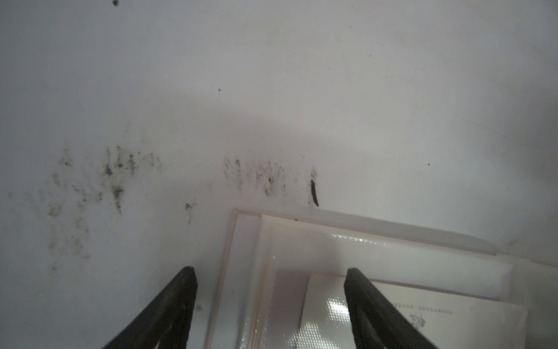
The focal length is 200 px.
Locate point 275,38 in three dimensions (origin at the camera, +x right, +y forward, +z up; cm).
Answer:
(0.0, 10.8, 6.8)

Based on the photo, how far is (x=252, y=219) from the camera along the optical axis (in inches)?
4.11

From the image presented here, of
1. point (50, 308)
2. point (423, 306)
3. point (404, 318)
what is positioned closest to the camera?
point (404, 318)

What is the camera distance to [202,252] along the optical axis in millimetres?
100

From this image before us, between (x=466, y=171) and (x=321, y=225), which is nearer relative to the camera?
(x=321, y=225)

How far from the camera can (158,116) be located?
9.6 cm

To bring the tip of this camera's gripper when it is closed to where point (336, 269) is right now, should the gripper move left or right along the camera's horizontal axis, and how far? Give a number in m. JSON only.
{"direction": "right", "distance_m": 0.035}

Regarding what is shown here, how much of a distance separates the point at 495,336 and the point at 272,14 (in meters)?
0.23

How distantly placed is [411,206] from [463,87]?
0.286 feet

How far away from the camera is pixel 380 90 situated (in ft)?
0.40

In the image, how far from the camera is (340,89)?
0.12m

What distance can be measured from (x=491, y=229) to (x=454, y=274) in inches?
1.76

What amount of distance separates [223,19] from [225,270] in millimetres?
123

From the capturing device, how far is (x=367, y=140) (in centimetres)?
11.8

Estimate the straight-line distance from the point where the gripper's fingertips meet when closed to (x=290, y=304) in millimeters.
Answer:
24

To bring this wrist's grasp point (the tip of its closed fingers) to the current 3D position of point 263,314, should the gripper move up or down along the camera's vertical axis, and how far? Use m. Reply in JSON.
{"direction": "down", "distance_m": 0.022}

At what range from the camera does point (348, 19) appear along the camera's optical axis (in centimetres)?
11.8

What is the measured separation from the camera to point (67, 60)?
0.291ft

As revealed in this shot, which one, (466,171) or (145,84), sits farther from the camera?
(466,171)

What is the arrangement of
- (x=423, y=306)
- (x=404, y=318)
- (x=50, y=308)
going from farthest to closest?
(x=423, y=306) > (x=50, y=308) > (x=404, y=318)

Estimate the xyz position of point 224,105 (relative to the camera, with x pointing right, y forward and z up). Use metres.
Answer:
(-0.027, 0.102, 0.032)

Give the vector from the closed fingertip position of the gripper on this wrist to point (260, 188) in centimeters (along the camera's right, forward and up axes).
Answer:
(-0.9, 1.1, 4.1)

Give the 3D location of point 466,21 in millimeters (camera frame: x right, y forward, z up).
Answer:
(134, 137, 98)

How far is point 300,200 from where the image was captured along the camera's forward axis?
110mm

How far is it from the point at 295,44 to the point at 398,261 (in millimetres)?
135

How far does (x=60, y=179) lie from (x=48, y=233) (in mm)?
23
